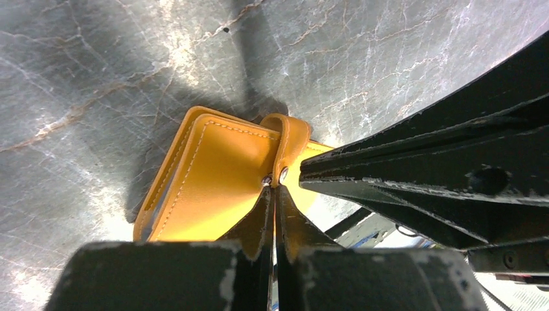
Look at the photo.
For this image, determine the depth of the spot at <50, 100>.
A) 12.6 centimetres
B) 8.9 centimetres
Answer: B
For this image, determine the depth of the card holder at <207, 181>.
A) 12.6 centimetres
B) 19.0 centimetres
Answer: A
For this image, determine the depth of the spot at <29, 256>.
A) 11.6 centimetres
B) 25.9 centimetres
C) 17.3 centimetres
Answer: A
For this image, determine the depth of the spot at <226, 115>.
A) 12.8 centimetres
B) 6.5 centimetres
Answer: A
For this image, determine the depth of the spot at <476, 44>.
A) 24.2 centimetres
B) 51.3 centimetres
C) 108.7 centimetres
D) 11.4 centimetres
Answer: A
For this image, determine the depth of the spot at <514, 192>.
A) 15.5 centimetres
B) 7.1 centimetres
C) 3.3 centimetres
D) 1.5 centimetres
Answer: B
